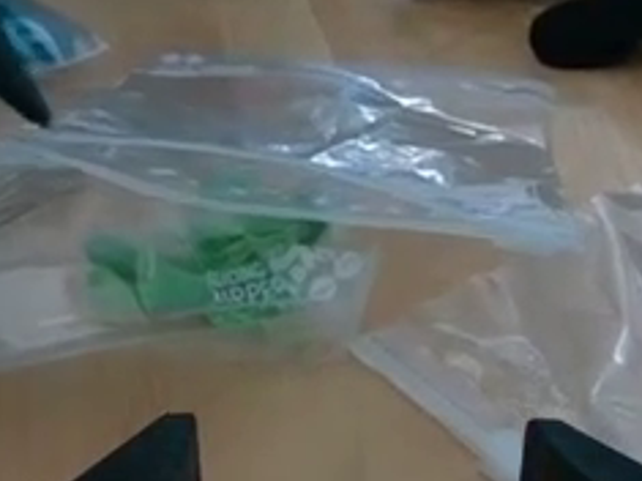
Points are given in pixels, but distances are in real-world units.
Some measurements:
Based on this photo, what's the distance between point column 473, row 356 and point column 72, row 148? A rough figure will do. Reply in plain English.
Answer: ~0.16 m
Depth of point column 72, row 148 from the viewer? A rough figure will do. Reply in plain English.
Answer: Close to 0.31 m.
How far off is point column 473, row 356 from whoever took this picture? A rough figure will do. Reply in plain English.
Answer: The depth is 0.23 m.
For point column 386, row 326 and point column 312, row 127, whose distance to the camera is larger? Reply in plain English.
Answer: Point column 312, row 127 is more distant.
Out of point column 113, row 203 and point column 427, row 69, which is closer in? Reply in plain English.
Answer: That's point column 113, row 203.
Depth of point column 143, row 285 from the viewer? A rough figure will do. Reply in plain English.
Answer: It's roughly 0.25 m from the lens.
